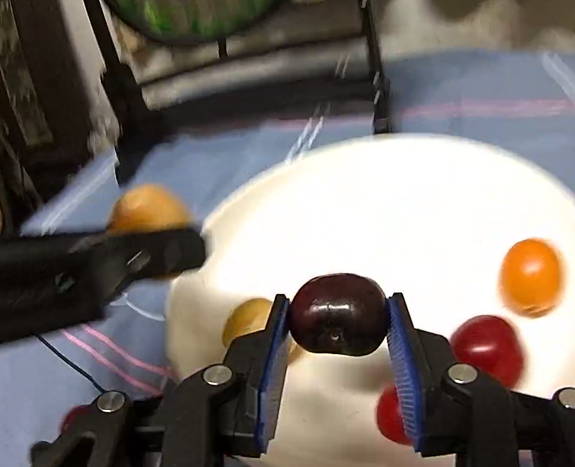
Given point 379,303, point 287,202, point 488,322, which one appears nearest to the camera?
point 379,303

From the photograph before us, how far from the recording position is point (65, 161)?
1368mm

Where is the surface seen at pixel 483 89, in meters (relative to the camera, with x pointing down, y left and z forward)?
(-0.160, -0.215, 0.347)

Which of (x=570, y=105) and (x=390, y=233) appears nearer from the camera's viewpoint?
(x=390, y=233)

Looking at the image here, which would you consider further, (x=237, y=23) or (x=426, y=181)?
(x=237, y=23)

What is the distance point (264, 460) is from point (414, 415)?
87mm

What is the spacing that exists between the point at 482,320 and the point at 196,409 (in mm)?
119

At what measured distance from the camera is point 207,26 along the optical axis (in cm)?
36.7

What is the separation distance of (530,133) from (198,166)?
13.45 inches

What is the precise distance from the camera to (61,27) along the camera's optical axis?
3.765ft

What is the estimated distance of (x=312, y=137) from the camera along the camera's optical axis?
39.3 cm

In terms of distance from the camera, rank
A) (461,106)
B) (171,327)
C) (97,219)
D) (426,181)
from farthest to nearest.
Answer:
(97,219), (461,106), (426,181), (171,327)

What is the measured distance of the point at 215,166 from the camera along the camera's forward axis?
386 mm

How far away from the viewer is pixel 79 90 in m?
1.315

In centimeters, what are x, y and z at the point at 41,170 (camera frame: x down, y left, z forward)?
(-27.8, 123.2, 151.5)

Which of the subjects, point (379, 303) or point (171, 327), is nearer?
point (379, 303)

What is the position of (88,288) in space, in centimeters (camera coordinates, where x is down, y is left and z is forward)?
(1.3, 4.5, 7.4)

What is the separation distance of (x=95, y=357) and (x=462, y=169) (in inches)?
11.76

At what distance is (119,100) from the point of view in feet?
1.461

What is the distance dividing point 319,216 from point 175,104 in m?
0.298

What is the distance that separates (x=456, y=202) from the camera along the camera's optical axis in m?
0.236

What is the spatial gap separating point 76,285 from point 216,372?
38 mm

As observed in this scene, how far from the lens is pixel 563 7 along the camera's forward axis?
608 mm
